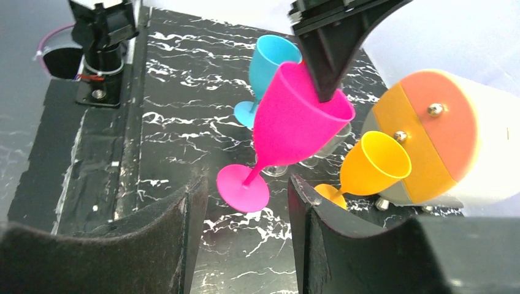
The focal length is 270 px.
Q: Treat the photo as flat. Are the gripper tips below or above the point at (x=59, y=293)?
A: above
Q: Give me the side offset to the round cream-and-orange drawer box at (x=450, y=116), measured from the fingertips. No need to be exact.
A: right 30 centimeters
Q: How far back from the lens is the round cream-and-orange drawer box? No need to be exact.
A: 40 centimeters
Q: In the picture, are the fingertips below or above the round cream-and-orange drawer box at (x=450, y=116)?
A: below
